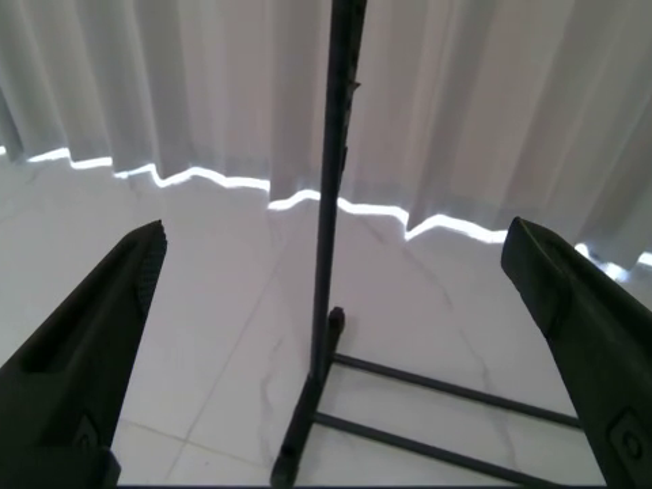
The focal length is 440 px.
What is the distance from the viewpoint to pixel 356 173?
1327mm

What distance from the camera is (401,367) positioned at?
0.937 m

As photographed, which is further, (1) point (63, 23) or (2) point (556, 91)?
(1) point (63, 23)

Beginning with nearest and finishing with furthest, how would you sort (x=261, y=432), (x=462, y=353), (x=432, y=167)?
(x=261, y=432) < (x=462, y=353) < (x=432, y=167)

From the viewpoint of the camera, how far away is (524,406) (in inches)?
34.07

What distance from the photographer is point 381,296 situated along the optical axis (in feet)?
3.581

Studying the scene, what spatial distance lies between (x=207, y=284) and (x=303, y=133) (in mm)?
527

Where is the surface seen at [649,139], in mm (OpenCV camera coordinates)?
(756, -246, 1070)

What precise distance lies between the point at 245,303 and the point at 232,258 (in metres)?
0.163

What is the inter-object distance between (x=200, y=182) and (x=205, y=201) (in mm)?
116

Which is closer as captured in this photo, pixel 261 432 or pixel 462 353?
pixel 261 432

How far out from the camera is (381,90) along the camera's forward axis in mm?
1171

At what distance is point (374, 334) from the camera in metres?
0.999

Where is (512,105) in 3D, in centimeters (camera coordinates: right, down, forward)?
(46.1, -34.4, 111.8)

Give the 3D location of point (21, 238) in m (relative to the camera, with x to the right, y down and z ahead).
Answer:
(-0.823, -0.016, 1.142)

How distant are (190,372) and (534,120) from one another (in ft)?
3.264

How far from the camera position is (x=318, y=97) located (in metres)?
1.202

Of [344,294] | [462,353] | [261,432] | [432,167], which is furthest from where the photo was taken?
[432,167]

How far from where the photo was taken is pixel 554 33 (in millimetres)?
1003

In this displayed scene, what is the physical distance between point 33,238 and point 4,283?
0.171m

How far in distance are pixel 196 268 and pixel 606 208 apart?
107.2cm

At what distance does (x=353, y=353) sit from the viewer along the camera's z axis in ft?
3.134

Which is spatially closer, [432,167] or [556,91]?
[556,91]
